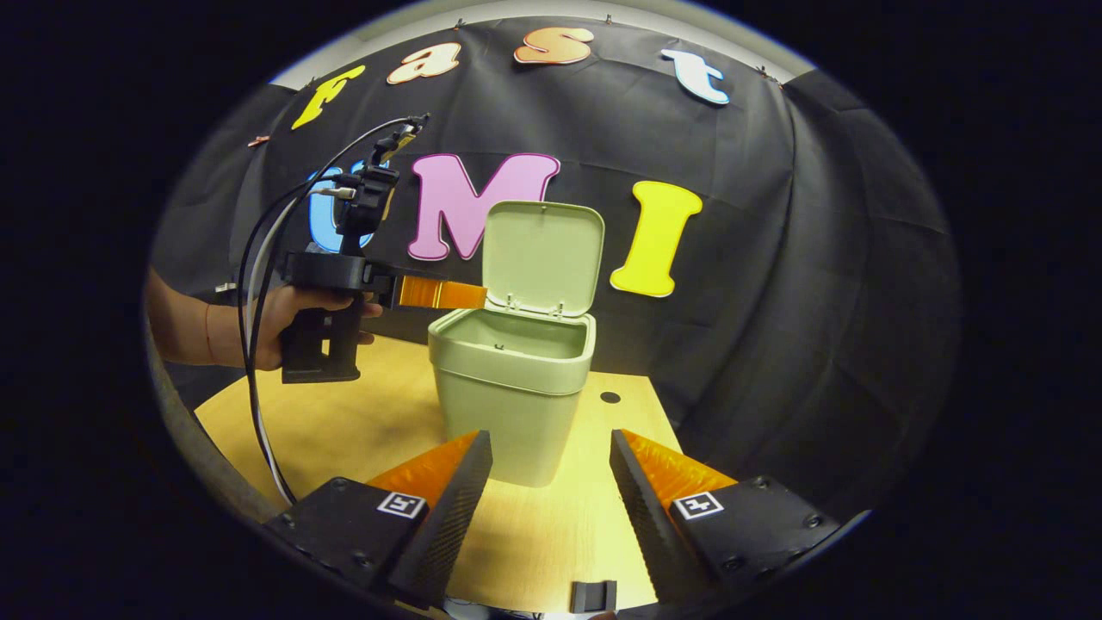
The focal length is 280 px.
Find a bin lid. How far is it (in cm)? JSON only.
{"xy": [545, 235], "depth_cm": 41.6}
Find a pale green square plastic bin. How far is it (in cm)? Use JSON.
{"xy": [526, 386], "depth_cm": 27.3}
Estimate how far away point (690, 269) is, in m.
0.590
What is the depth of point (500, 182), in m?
0.518
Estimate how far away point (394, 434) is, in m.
0.407
